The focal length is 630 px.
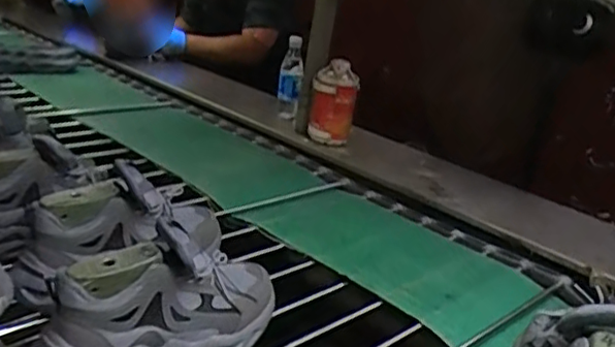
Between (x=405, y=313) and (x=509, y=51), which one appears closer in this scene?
(x=405, y=313)

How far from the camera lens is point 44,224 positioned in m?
0.80

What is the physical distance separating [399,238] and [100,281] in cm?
63.1

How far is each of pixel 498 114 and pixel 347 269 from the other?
0.80 m

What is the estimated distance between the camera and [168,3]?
221.2 cm

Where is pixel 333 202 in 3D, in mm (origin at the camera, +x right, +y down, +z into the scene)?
(54, 60, 1295)

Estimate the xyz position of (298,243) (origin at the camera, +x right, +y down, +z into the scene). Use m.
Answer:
(-0.015, 0.119, 1.083)

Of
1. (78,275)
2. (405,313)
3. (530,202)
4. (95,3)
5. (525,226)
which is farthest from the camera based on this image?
(95,3)

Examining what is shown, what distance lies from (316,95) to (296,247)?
48.4 cm

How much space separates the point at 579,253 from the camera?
3.673 ft

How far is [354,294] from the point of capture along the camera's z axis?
95.2 centimetres

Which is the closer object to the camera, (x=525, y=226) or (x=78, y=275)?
(x=78, y=275)

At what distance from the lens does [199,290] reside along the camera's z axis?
74.4 cm

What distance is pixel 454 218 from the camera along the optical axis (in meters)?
1.23

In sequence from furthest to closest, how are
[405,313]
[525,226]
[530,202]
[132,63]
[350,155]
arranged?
1. [132,63]
2. [350,155]
3. [530,202]
4. [525,226]
5. [405,313]

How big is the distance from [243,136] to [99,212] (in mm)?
756

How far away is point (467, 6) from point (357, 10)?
0.26 meters

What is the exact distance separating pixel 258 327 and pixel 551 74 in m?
1.08

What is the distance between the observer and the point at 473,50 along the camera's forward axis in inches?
59.70

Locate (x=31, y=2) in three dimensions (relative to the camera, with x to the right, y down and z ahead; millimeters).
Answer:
(-981, -607, 2255)

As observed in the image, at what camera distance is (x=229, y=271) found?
0.80 m

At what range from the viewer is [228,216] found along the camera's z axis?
114.3 cm

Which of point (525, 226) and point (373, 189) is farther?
point (373, 189)
